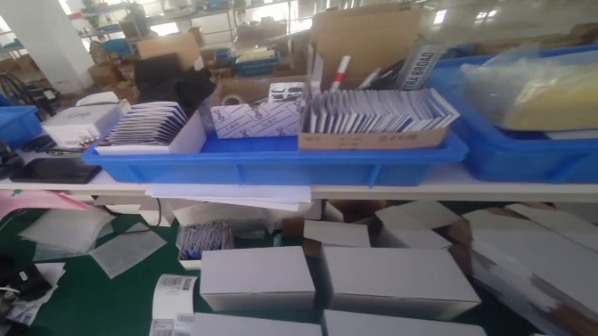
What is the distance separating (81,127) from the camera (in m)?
0.402

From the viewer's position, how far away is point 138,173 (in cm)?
34.8

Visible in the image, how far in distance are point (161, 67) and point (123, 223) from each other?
72.9 centimetres

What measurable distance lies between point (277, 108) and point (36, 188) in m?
0.446

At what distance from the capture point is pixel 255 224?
84.8cm

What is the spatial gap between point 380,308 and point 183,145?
544 mm

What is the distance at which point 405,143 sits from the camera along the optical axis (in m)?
0.317

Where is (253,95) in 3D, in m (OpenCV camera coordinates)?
(-0.080, -0.170, 0.504)

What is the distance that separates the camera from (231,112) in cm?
42.3

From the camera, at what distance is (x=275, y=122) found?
1.458ft

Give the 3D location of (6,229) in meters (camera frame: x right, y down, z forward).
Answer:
(-1.088, 0.322, 0.789)

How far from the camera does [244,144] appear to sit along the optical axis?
0.453 meters

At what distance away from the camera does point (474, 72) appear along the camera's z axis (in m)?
0.458

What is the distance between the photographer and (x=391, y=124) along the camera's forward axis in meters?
0.310

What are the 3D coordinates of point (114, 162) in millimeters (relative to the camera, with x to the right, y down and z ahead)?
(-240, -10, 324)
